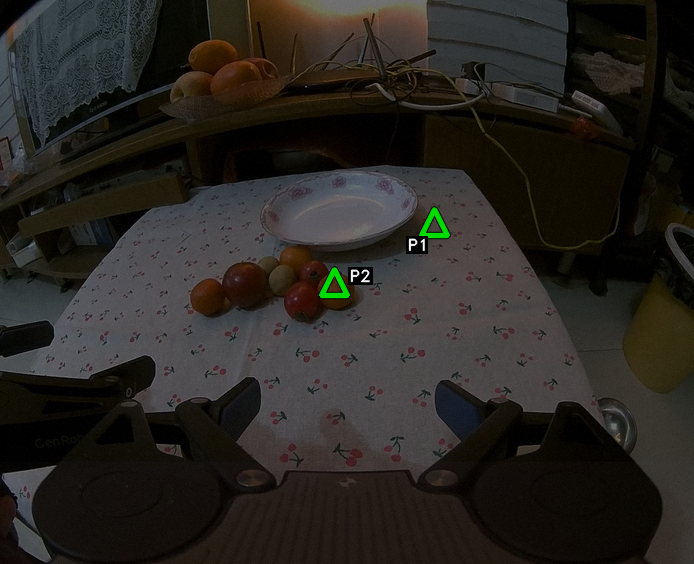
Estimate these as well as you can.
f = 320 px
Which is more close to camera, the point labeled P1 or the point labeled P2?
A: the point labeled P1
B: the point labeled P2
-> B
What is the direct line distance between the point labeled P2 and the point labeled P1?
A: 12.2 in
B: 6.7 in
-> B
